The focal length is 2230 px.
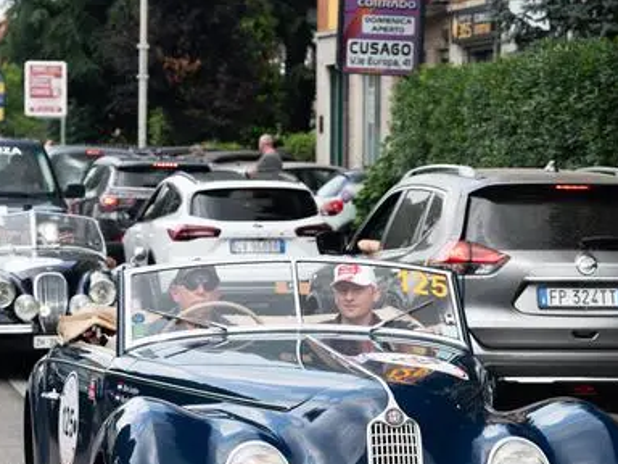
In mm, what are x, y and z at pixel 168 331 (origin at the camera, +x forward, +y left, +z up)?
(8301, 522, -368)

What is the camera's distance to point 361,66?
25410mm

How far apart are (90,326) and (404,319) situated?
168 cm

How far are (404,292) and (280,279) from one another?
0.47 m

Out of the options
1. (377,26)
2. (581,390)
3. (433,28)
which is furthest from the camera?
(433,28)

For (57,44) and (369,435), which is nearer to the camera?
(369,435)

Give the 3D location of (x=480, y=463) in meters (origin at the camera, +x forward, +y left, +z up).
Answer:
(7.02, -0.54, -0.73)

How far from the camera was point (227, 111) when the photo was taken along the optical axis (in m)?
60.8

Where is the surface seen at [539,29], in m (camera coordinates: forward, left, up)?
(28.91, -2.99, 2.62)

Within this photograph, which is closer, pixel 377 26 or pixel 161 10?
pixel 377 26

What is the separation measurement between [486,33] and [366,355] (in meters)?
32.5

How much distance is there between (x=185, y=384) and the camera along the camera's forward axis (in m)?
7.56

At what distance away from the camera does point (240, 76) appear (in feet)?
201

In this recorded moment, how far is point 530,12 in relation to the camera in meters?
28.9

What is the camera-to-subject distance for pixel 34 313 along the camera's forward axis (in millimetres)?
17478

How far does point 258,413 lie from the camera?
23.4ft

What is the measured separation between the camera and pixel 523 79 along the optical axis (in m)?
23.4

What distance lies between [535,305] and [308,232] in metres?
10.4

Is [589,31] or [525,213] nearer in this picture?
[525,213]

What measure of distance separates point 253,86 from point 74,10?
11.3 meters

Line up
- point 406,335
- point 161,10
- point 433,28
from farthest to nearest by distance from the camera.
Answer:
point 161,10 → point 433,28 → point 406,335

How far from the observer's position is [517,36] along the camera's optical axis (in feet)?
95.5

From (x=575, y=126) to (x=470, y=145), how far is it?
3544mm
